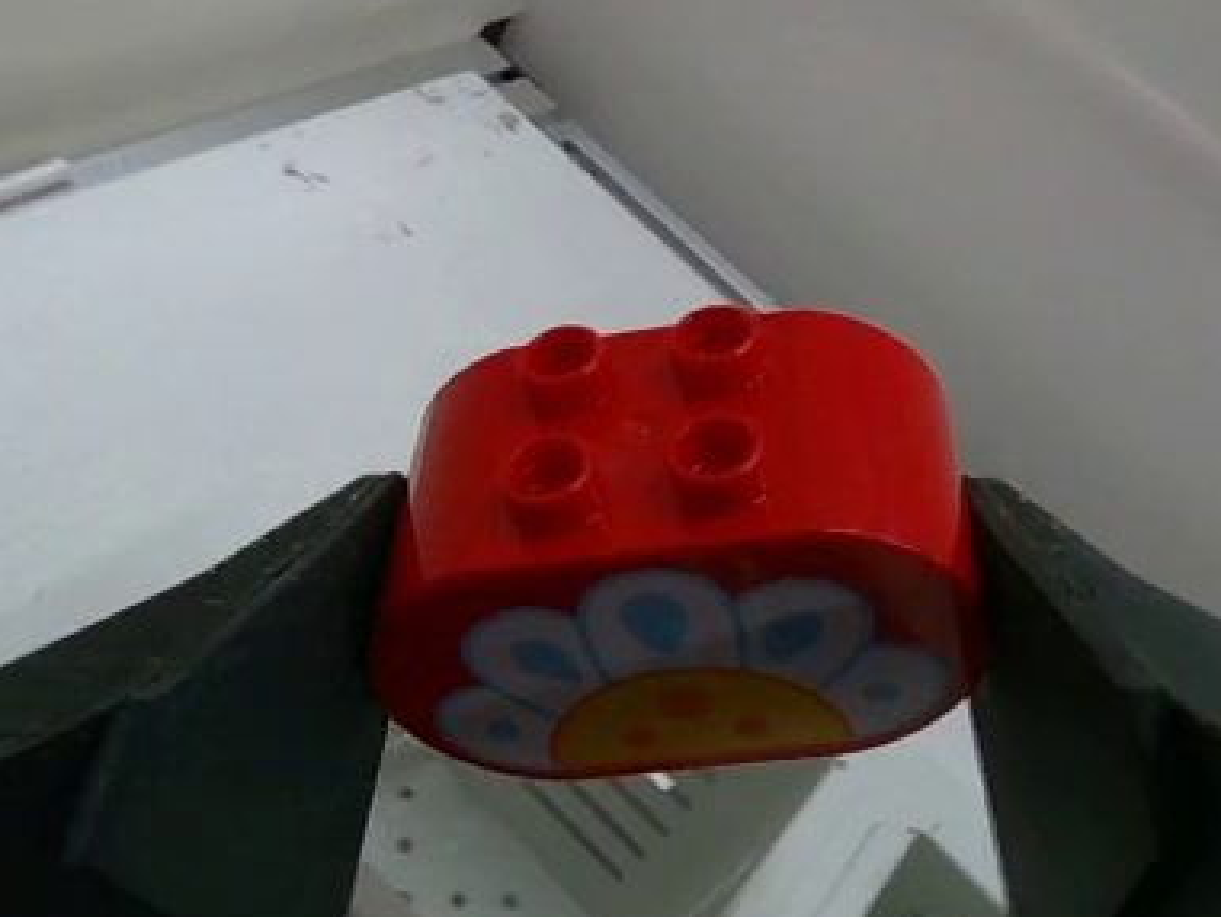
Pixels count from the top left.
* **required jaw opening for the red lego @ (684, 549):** 5 centimetres.
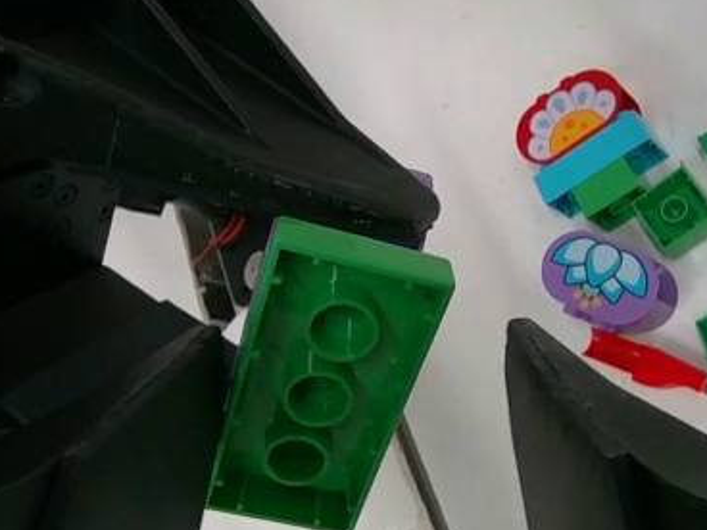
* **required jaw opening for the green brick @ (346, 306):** 3 centimetres.
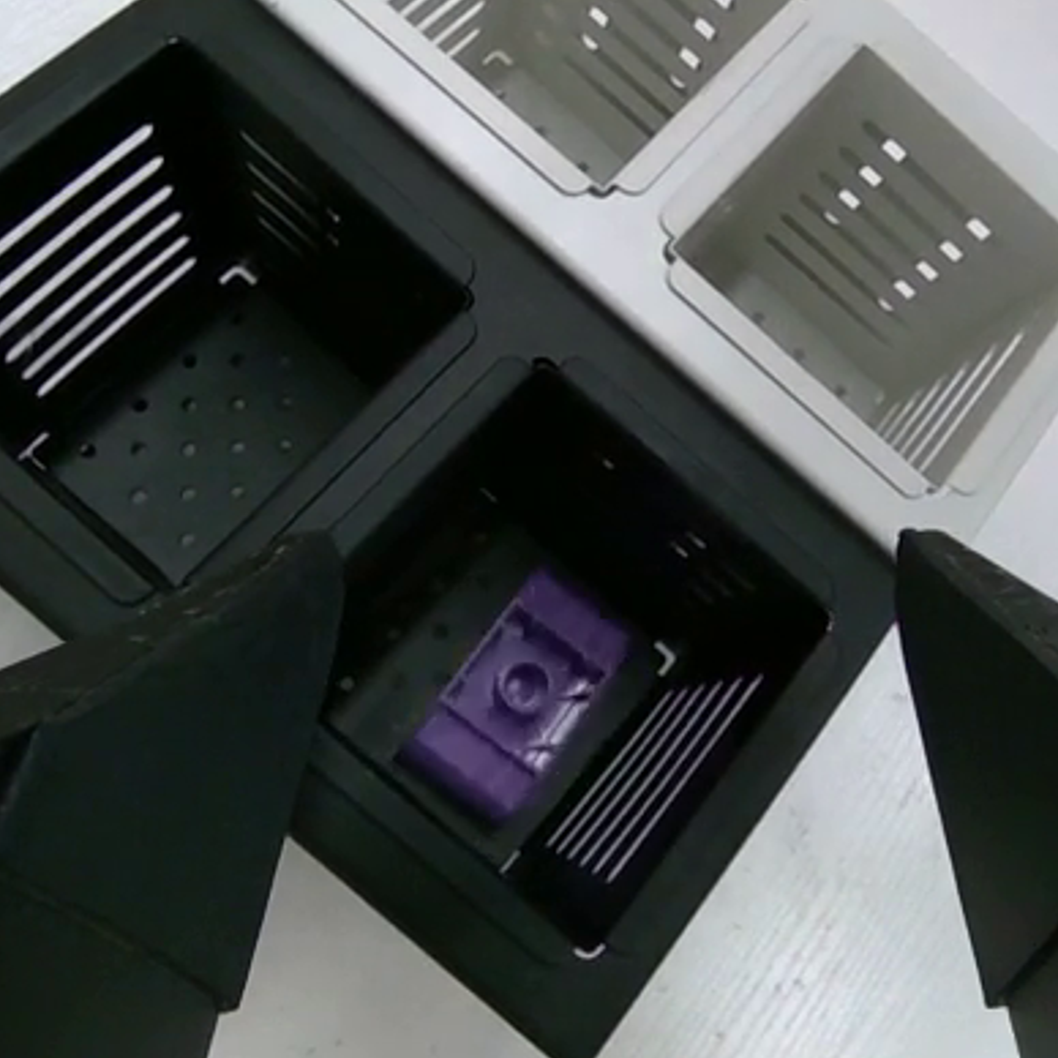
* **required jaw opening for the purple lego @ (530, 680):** 3 centimetres.
